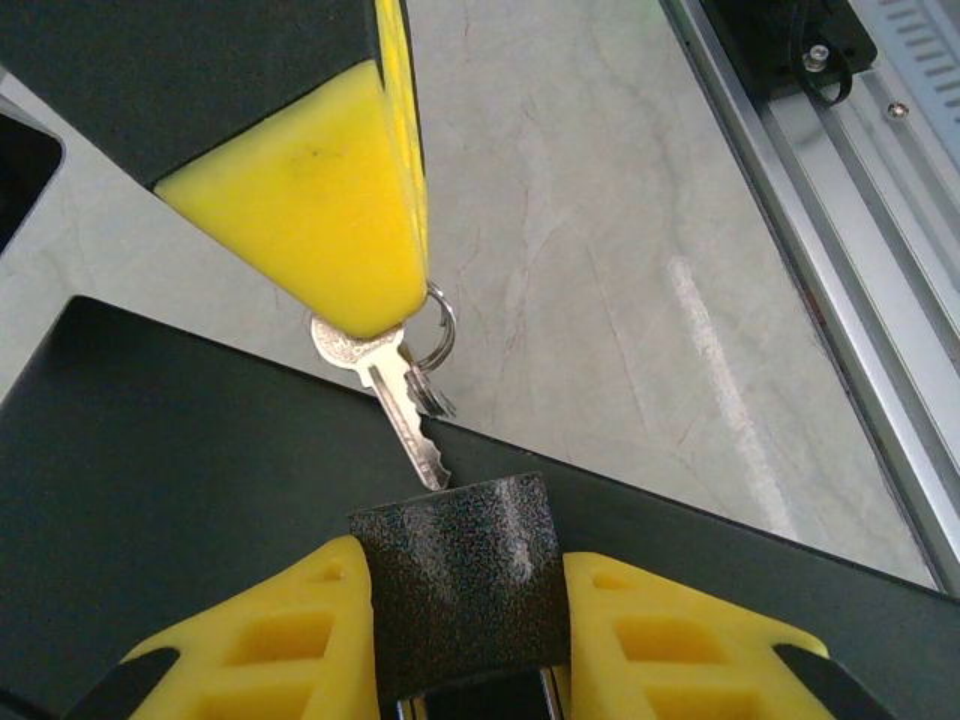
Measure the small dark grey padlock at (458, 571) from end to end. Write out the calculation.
Actual size ~ 2.6 cm
Edges: (441, 494), (482, 677)
Size in the image = sqrt((482 - 441)**2 + (677 - 494)**2) = 188 px
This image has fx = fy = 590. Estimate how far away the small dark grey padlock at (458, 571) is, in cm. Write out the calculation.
Depth = focal length * actual size / size in the image = 590 * 2.6 / 188 = 8.2 cm
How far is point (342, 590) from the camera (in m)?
0.08
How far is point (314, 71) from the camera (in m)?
0.07
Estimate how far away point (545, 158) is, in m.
0.33
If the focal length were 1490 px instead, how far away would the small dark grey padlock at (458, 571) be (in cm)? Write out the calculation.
Depth = focal length * actual size / size in the image = 1490 * 2.6 / 188 = 20.6 cm
